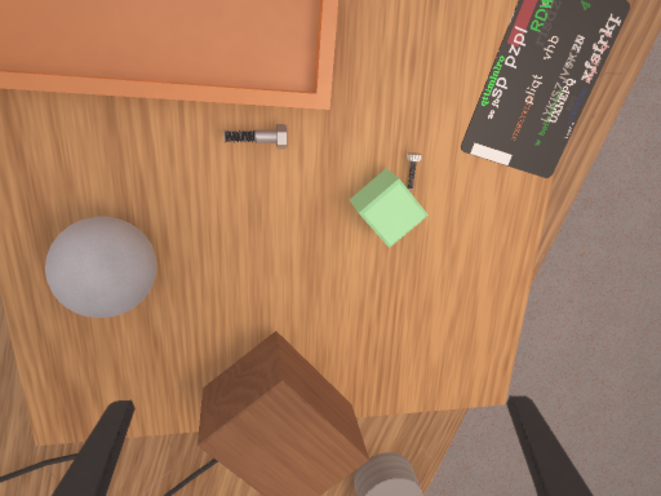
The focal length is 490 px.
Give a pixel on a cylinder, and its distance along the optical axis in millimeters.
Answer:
(386, 477), 292 millimeters

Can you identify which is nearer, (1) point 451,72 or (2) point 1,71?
(2) point 1,71

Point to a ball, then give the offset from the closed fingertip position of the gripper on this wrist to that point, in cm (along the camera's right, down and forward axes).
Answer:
(101, 266), offset (-8.6, -3.7, 4.7)

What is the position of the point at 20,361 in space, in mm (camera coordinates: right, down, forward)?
(-152, 55, 242)

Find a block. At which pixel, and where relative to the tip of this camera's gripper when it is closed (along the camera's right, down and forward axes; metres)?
(389, 207), offset (0.029, -0.062, 0.077)

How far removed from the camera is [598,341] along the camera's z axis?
3.875 ft

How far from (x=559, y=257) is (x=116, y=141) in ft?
3.425

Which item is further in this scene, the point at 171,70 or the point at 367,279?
the point at 367,279

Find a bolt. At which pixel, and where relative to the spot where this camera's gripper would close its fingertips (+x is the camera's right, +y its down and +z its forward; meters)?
[412, 169], offset (0.041, -0.082, 0.093)

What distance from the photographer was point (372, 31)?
213 millimetres

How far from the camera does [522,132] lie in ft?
0.792

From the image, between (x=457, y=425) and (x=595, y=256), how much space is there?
3.047 feet

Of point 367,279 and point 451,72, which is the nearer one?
point 451,72

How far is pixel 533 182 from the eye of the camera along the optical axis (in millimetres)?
254

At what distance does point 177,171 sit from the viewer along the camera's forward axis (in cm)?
22.1

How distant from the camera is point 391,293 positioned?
26.4cm

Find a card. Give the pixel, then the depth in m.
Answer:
(542, 82), 0.234 m

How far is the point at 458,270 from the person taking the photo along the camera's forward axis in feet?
0.872

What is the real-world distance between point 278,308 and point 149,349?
69 millimetres

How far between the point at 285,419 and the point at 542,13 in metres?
0.218

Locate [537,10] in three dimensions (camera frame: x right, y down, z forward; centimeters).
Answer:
(9.3, -10.6, 22.1)

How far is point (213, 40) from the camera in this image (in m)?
0.201
